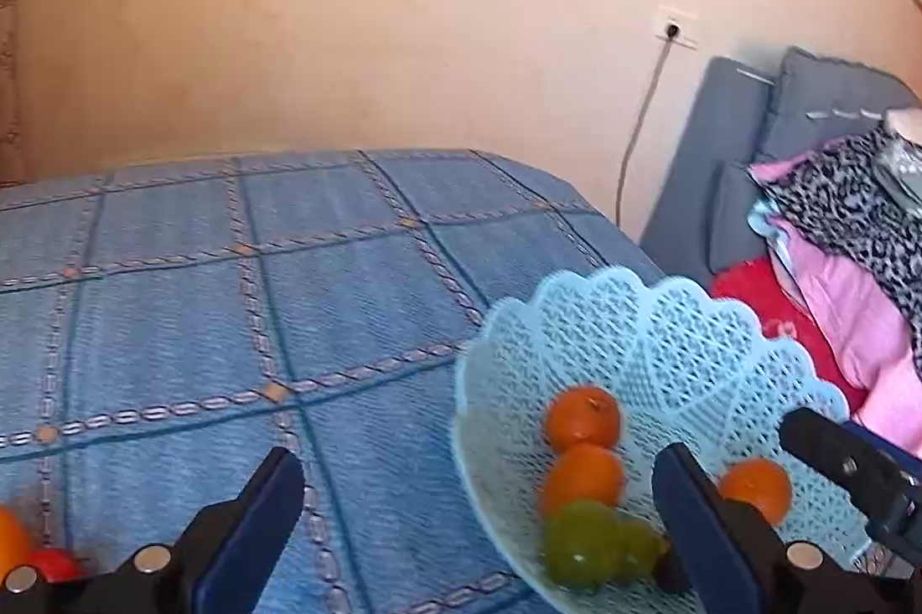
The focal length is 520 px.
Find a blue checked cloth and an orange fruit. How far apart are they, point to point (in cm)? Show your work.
Blue checked cloth: at (90, 353), depth ≈ 22.3 cm
Orange fruit: at (588, 471), depth ≈ 20.4 cm
Offset across the image ≈ 26.2 cm
Depth offset = 22.3 − 20.4 = 1.9 cm
Distance = √(offset across the image² + depth offset²) = √(26.2² + 1.9²) = 26.3 cm
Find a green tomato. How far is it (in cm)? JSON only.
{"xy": [583, 535], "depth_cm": 17.0}
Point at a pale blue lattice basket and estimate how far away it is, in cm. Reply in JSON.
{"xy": [691, 368], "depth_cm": 29.0}
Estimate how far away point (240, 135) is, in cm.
92.7
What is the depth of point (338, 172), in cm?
44.1
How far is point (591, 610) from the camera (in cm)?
16.2
